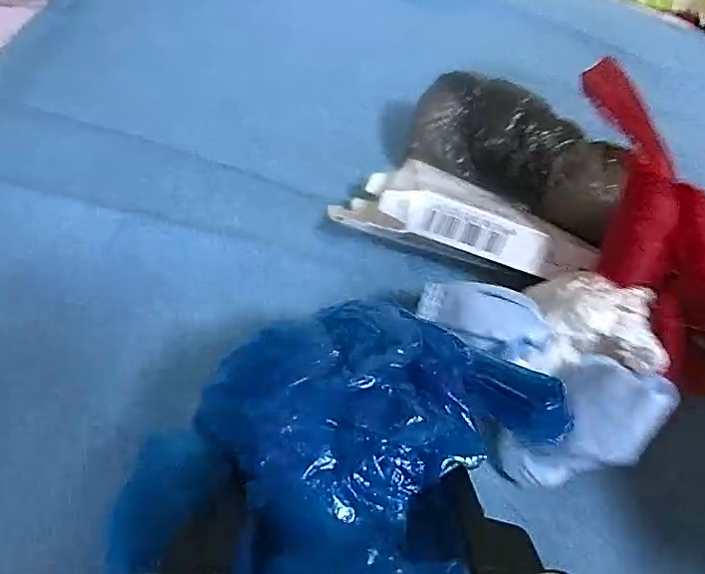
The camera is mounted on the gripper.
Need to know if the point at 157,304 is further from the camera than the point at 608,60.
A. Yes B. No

B

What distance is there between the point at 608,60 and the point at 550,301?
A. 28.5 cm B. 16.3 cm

B

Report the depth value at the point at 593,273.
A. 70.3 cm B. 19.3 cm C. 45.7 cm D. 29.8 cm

B

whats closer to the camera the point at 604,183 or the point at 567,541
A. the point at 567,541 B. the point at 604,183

A

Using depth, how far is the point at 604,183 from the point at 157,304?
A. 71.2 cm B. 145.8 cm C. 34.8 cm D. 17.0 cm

D

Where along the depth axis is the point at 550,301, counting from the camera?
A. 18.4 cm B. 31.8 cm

A

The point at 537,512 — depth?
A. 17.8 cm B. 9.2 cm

A

